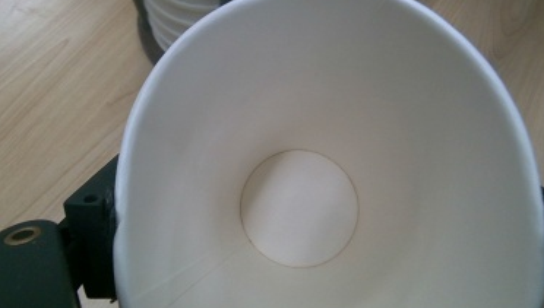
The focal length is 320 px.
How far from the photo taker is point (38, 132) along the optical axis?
19.6 centimetres

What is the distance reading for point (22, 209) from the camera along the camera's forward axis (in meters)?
0.180

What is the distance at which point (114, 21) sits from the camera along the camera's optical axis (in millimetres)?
231

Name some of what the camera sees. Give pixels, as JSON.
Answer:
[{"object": "cup", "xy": [318, 158]}]

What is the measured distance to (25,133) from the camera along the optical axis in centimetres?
19.4

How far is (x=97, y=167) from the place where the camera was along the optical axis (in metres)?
0.194

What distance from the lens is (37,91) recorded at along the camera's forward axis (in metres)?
0.204

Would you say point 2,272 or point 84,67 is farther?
point 84,67

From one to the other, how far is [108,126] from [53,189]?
50 millimetres

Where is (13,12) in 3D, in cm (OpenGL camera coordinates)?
(-18.7, 10.3, -22.2)

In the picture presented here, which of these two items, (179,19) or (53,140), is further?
(53,140)

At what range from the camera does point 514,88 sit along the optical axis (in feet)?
0.859

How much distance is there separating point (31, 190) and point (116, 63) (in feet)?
0.325

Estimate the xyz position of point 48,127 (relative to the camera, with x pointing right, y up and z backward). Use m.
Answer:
(-0.143, 0.017, -0.198)

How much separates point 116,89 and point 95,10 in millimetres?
71

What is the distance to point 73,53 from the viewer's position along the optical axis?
21.7 cm
